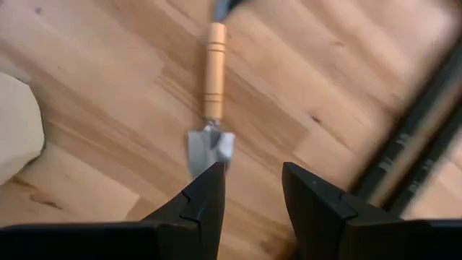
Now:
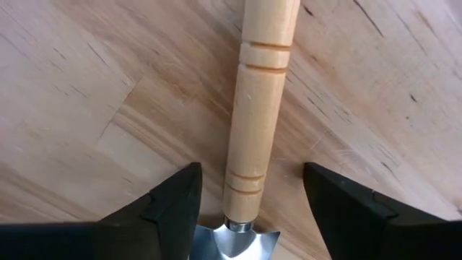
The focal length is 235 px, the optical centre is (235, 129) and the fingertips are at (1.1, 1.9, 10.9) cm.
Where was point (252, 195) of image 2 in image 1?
[217, 102]
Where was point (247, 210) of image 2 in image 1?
[216, 110]
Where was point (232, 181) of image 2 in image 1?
[205, 97]
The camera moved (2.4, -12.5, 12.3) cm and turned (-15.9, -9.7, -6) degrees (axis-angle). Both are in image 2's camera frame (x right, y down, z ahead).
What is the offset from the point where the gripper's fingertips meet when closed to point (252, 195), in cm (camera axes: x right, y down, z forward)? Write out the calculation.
Same point in image 1: (217, 102)
Lens distortion: small
Corrected for the turn = (217, 102) rotated by (15.9, 9.7, 6) degrees = (264, 32)
Shift in y = 32 − 195 = -163 px
Pixels from centre = 32 − 129 = -97 px
Depth = (focal length × move down − pixels from centre × move ahead) / shift = (235 × (-12.5) − (-97) × 12.3) / (-163) = (-2937.5 − (-1193.1)) / (-163) = -1744.4 / (-163) = 10.7 cm
Right of the camera = (x − centre x) × depth / focal length = (252 − 235) × 10.7 / 235 = 0.8 cm
Down from the camera = (y − centre y) × depth / focal length = (195 − 129) × 10.7 / 235 = 3.0 cm
Offset = (right, down, depth) − fingertips = (0.8, 3.0, 10.7) − (1.1, 1.9, 10.9) = (-0.3, 1.1, -0.2) cm
Between the fingers? maybe
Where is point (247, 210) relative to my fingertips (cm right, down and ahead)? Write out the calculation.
Same point in image 1: (216, 110)
Lens distortion: small
Corrected for the turn = (216, 110) rotated by (15.9, 9.7, 6) degrees = (262, 41)
Shift in y = 41 − 210 = -169 px
Pixels from centre = 41 − 129 = -88 px
Depth = (focal length × move down − pixels from centre × move ahead) / shift = (235 × (-12.5) − (-88) × 12.3) / (-169) = (-2937.5 − (-1082.4)) / (-169) = -1855.1 / (-169) = 11.0 cm
Right of the camera = (x − centre x) × depth / focal length = (247 − 235) × 11.0 / 235 = 0.6 cm
Down from the camera = (y − centre y) × depth / focal length = (210 − 129) × 11.0 / 235 = 3.8 cm
Offset = (right, down, depth) − fingertips = (0.6, 3.8, 11.0) − (1.1, 1.9, 10.9) = (-0.5, 1.9, 0.1) cm
Between the fingers? no
